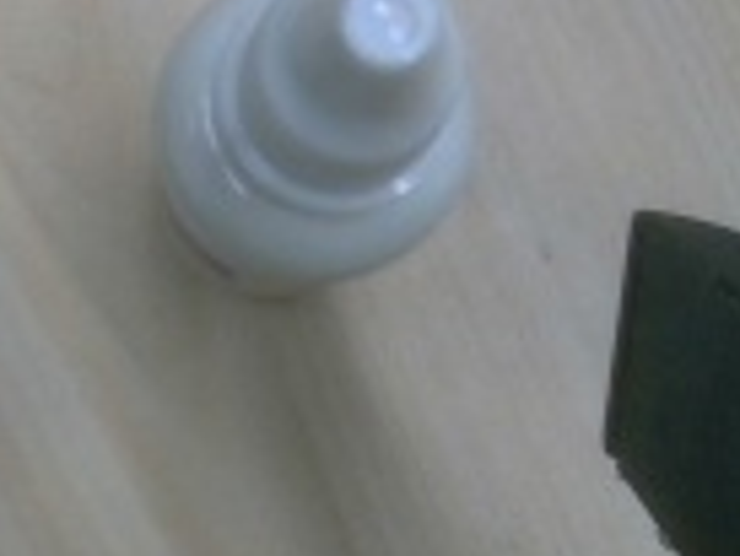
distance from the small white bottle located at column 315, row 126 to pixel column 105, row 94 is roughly 76mm
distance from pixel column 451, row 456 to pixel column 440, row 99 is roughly 84mm
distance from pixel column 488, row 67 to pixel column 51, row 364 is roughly 72mm
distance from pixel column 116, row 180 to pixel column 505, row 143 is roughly 53mm
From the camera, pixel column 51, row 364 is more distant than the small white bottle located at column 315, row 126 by 65mm.
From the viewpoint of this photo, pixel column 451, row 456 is 161mm away.
